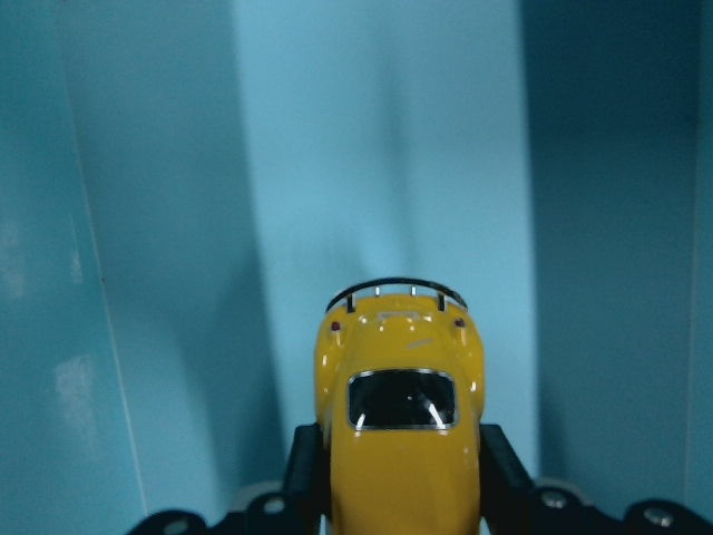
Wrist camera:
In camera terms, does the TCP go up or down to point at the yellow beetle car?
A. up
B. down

A

